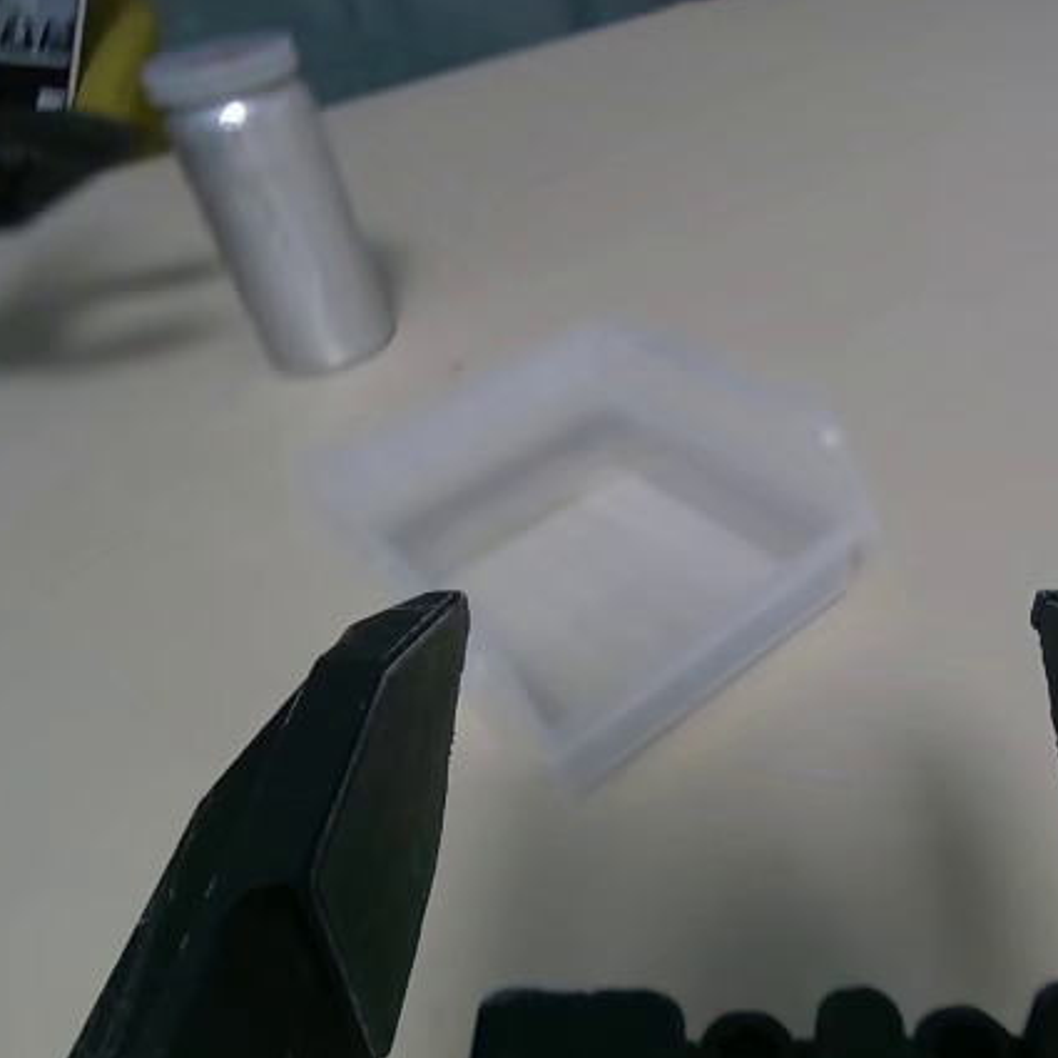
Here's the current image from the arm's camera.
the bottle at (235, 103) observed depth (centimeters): 32.7
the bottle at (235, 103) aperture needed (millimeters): 49
